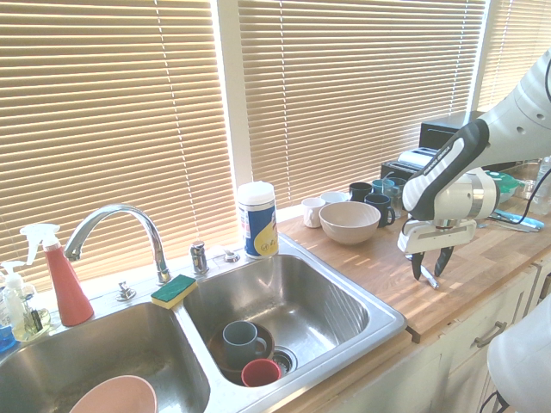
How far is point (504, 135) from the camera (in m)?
0.496
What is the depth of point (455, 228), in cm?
83.0
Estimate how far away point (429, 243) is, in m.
0.822
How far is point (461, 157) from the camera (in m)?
0.549
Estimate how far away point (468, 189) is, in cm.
65.5
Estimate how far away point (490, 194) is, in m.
0.653
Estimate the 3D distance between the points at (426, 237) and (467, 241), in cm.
13.0
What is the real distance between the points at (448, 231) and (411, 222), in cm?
10.6
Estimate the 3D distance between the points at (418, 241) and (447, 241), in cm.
8.5
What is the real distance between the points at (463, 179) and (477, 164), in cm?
13.0
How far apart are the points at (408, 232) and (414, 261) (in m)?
0.107
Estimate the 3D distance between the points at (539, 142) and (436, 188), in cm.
17.0
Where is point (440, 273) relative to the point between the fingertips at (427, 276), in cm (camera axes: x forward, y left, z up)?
-0.2, -3.3, 0.9
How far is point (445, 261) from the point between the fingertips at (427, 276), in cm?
6.0
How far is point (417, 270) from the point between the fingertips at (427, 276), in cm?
6.0
